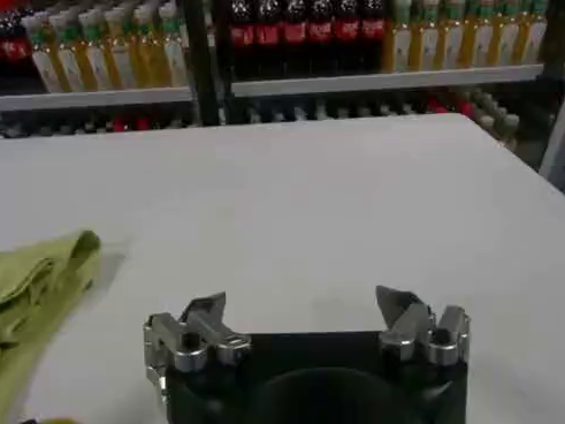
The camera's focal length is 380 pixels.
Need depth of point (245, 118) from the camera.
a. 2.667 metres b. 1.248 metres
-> b
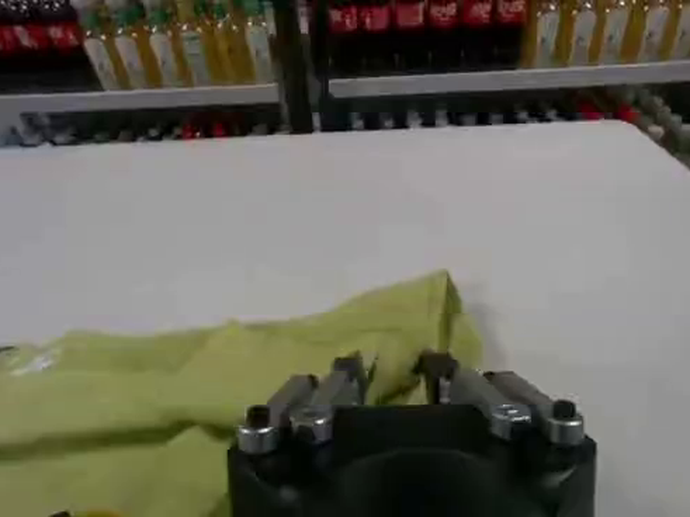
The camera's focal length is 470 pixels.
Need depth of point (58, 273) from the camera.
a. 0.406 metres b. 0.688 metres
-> a
